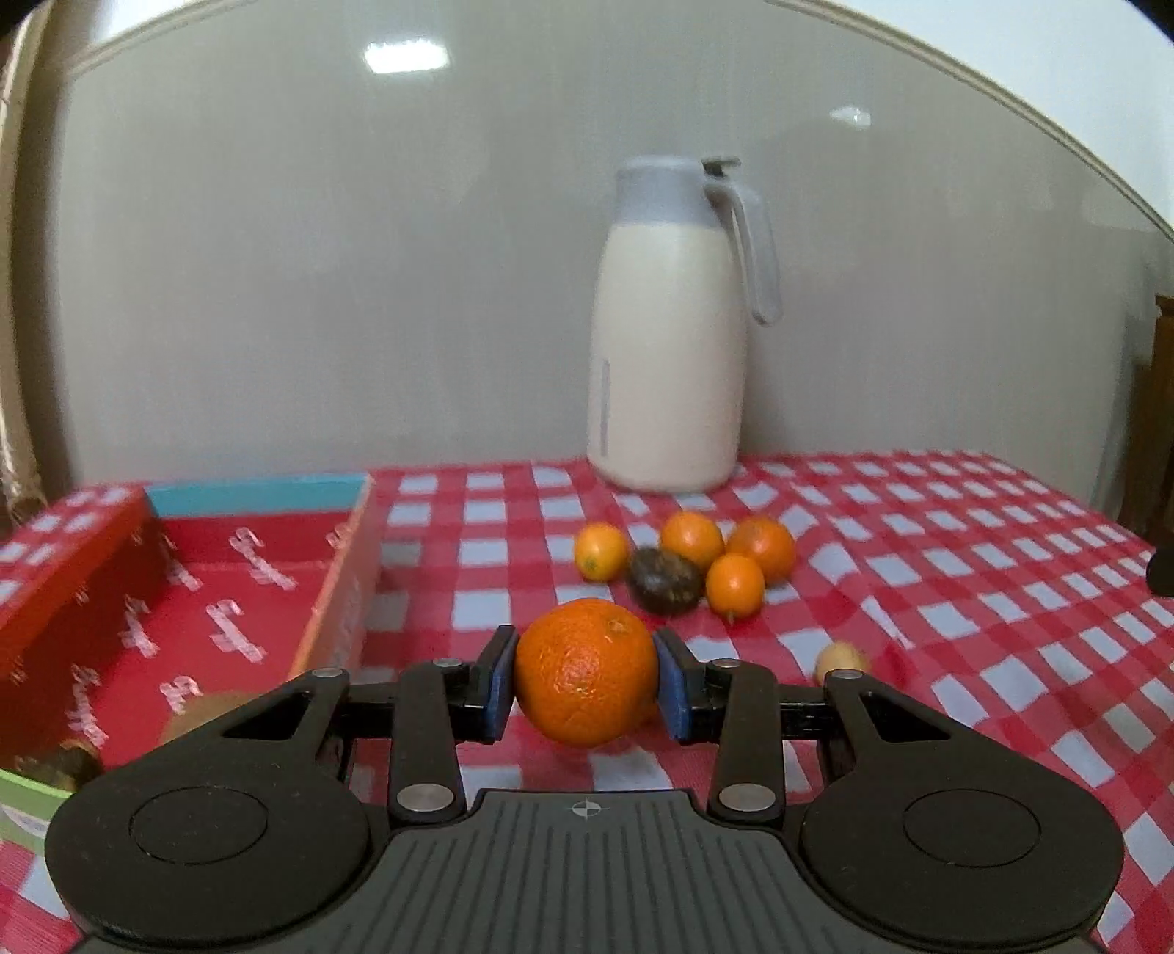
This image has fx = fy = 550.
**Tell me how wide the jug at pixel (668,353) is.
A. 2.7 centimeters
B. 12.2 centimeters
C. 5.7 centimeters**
B

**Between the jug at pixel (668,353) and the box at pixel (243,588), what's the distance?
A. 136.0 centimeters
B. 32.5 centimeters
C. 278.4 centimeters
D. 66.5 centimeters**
B

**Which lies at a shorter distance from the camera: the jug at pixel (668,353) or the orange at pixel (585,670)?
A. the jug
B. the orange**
B

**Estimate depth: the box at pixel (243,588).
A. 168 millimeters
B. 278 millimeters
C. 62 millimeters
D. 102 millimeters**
B

